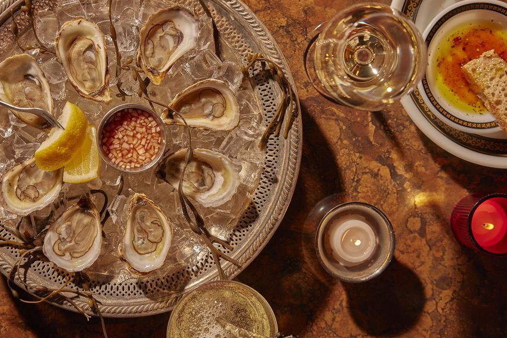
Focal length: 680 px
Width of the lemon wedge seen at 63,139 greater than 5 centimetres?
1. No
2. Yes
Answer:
1. No
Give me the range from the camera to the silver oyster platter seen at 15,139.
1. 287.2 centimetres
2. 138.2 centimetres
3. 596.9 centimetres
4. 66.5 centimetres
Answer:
4. 66.5 centimetres
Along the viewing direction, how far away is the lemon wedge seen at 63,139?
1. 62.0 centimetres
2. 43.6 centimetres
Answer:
1. 62.0 centimetres
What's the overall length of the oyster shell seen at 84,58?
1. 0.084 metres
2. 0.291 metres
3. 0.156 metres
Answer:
1. 0.084 metres
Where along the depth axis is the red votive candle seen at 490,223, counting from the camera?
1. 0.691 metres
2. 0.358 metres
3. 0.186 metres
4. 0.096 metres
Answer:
1. 0.691 metres
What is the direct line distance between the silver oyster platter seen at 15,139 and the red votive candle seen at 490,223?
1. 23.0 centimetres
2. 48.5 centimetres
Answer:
2. 48.5 centimetres
